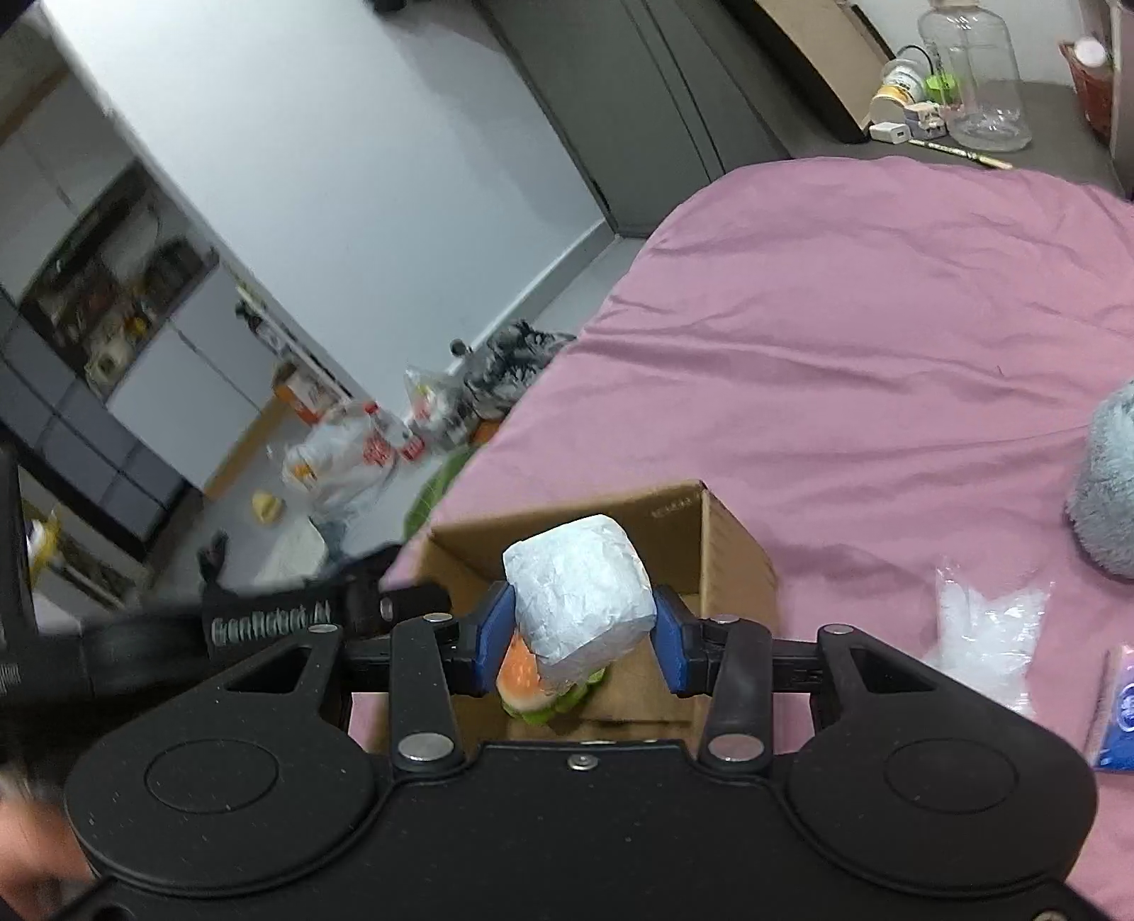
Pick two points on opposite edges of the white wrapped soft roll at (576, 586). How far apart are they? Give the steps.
Actual span ~ 3.9 cm
Opposite edges: (554, 528), (607, 665)
Apparent span = sqrt((607 - 554)**2 + (665 - 528)**2) = 147 px
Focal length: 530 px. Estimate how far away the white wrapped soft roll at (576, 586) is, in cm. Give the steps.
Distance = focal length * actual span / apparent span = 530 * 3.9 / 147 = 14.1 cm
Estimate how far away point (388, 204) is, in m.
1.138
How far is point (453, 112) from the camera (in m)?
1.145
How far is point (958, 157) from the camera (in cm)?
40.7
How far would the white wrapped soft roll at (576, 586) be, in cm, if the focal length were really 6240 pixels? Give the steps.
Distance = focal length * actual span / apparent span = 6240 * 3.9 / 147 = 165.6 cm
